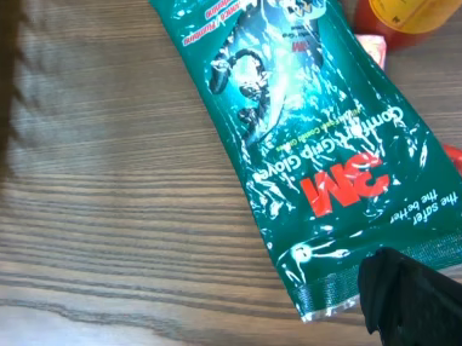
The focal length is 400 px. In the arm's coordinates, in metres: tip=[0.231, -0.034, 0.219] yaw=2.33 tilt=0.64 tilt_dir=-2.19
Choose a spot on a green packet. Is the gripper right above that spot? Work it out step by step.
Green packet: pixel (353, 183)
Going straight down, the gripper lands at: (221, 219)
Gap right in the image: about 0.093 m
Gap up in the image: about 0.027 m
Image right, in the arm's axes = (cos(yaw), sin(yaw)) = (cos(2.33), sin(2.33)) = (-0.688, 0.725)
Image up, in the arm's axes = (-sin(yaw), cos(yaw)) = (-0.725, -0.688)
Move = gap right * image right + gap up * image up = 0.093 * (-0.688, 0.725) + 0.027 * (-0.725, -0.688) = (-0.084, 0.049) m
Goal = tip + move = (0.231, -0.034) + (-0.084, 0.049) = (0.147, 0.015) m
Distance to move = sqrt((-0.084)^2 + 0.049^2) = 0.097 m
Lined up (within 0.02 m)? 0.097 >= 0.02, so no
